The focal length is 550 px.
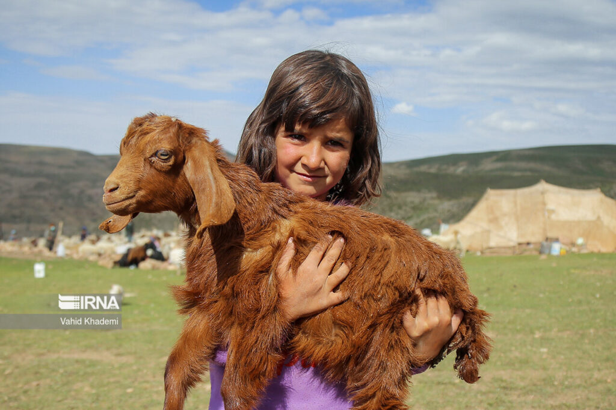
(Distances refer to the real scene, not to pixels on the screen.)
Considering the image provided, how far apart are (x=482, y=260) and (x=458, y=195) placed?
2380 cm

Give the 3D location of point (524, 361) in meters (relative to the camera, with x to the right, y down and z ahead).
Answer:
(3.13, 2.27, 7.99)

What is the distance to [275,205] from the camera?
2375 mm

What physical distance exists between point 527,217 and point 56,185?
47864 mm

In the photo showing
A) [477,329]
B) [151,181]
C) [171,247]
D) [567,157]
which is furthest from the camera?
[567,157]

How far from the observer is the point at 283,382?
8.29 ft

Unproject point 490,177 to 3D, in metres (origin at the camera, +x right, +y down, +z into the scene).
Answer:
(16.52, -2.48, 49.91)

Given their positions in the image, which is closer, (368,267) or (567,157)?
(368,267)

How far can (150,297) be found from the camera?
44.4ft

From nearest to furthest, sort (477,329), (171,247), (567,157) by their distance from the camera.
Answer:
(477,329)
(171,247)
(567,157)

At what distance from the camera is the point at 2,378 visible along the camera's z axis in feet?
24.5

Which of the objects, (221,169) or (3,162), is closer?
(221,169)

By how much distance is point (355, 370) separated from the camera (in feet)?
7.60

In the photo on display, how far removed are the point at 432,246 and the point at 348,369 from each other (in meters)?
0.66

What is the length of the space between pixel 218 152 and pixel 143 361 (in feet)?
22.4

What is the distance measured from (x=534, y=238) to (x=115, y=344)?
20.4 m

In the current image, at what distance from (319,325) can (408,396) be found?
0.49 meters

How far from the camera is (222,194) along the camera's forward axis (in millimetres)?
2051

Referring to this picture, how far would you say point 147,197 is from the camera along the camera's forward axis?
2090 mm

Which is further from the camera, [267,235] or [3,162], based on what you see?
[3,162]

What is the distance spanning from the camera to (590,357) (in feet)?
26.5

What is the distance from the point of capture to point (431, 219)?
38.0 meters

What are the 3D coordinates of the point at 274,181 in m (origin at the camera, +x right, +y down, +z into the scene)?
(-0.19, -0.13, 3.06)
